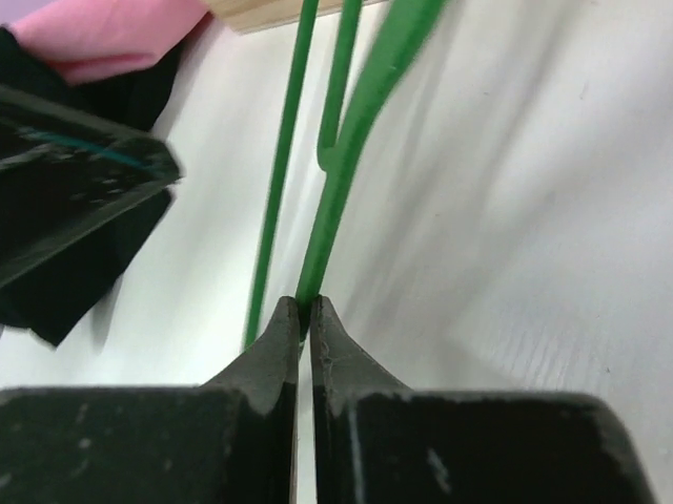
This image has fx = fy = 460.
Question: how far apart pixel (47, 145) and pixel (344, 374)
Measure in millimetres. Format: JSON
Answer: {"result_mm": 97}

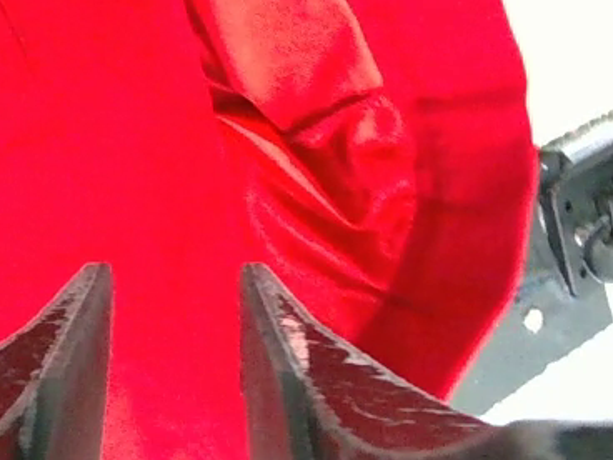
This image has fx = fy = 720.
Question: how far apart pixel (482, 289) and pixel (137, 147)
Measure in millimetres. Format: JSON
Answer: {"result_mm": 121}

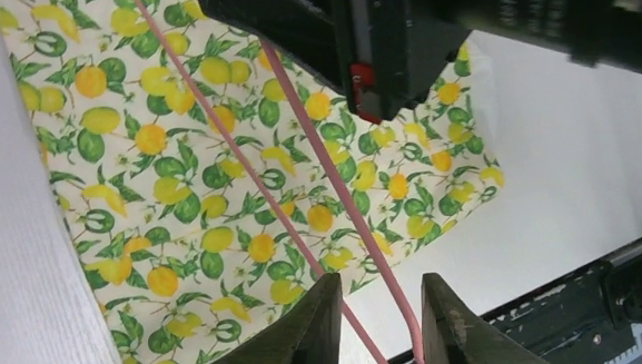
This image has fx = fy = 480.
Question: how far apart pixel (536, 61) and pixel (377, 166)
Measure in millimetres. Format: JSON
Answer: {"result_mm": 244}

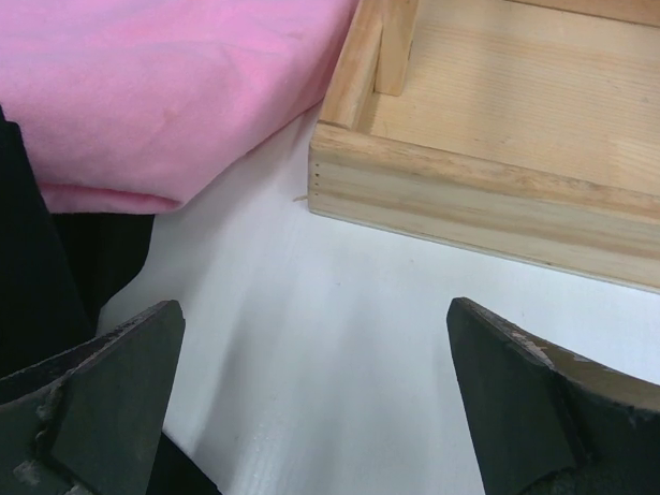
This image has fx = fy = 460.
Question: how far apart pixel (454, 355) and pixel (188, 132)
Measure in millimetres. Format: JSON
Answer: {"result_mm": 132}

